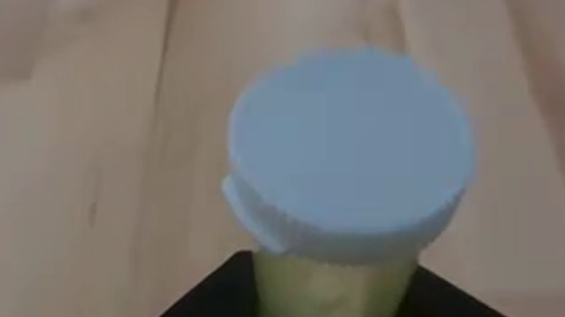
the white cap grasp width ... 2.3 centimeters.
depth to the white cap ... 5.7 centimeters.
